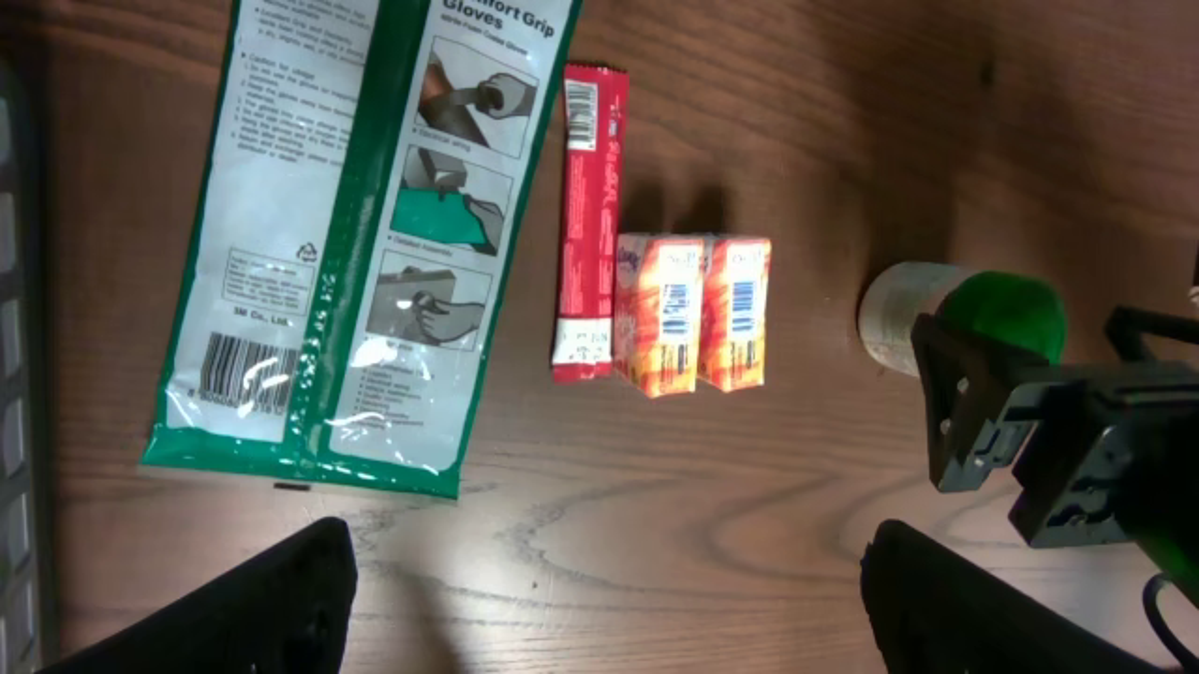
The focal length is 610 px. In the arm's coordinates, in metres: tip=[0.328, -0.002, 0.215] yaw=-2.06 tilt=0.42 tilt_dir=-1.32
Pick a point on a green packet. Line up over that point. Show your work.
Green packet: at (360, 221)
Going straight down, the gripper lands at: (464, 334)
Offset right in the picture ~ -0.044 m
Offset up in the picture ~ 0.053 m
Picture right, in the arm's axes = (cos(yaw), sin(yaw)) = (cos(-2.06), sin(-2.06)) = (-0.470, -0.883)
Picture up, in the arm's axes = (-sin(yaw), cos(yaw)) = (0.883, -0.470)
Move = offset right * picture right + offset up * picture up = -0.044 * (-0.470, -0.883) + 0.053 * (0.883, -0.470) = (0.067, 0.014) m
New position = tip + move = (0.328, -0.002) + (0.067, 0.014) = (0.395, 0.012) m
Length of the move = sqrt(0.067**2 + 0.014**2) = 0.068 m
Lined up before the move (within 0.02 m)? 0.068 >= 0.02, so no
